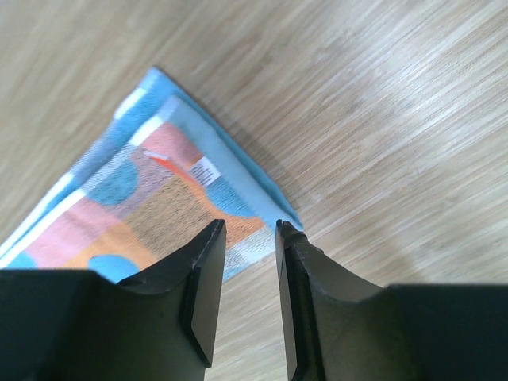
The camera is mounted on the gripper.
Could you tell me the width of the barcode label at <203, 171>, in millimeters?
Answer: Roughly 16 mm.
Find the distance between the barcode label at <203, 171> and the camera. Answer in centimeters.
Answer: Roughly 19.1 cm.
